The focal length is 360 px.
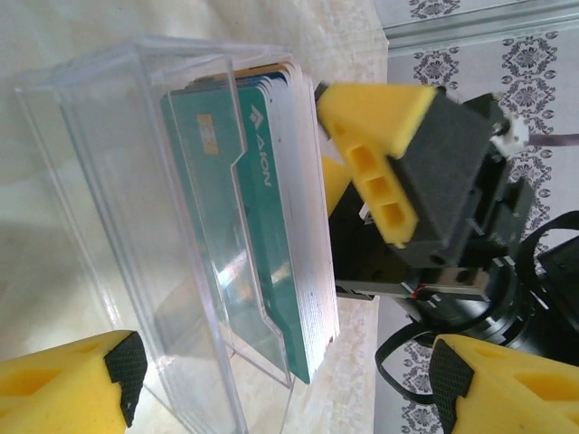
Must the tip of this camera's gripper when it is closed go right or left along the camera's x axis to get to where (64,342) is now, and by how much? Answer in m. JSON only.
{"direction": "left", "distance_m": 0.066}

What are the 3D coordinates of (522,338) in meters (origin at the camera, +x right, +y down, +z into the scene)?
(0.122, 0.060, 0.179)

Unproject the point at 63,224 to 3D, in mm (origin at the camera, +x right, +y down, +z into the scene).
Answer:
(-65, 1, 104)

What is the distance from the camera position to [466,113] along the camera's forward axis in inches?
5.21

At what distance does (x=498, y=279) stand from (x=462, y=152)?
0.08 metres

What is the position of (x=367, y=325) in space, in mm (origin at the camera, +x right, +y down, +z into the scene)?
(119, 149, 504)

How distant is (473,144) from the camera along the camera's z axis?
133 mm

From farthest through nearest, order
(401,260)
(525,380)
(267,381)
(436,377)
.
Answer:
1. (267,381)
2. (401,260)
3. (436,377)
4. (525,380)

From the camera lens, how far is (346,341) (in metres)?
0.40

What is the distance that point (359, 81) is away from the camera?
413 millimetres

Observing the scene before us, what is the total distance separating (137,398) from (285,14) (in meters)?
0.23

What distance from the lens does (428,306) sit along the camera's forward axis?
16.5cm

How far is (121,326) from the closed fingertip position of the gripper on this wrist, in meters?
0.07

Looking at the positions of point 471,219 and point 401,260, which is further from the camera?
point 401,260

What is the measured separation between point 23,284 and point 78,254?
1.7 cm

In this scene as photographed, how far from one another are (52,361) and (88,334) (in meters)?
0.04

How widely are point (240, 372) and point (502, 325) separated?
138mm

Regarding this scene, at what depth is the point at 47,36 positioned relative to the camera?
9.7 cm

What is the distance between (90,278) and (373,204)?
3.95 inches

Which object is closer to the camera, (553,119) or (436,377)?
(436,377)

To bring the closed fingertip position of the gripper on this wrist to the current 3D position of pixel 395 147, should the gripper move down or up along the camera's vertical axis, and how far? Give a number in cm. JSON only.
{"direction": "up", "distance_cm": 5.8}

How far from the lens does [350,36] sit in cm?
37.3

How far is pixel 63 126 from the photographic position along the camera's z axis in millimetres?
102

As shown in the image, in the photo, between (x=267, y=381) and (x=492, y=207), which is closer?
(x=492, y=207)

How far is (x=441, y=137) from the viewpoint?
0.12 m

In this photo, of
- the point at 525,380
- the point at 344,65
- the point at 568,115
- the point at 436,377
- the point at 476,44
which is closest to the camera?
the point at 525,380

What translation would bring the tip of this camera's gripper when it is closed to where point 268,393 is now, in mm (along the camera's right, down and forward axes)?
(-11, 77, 134)
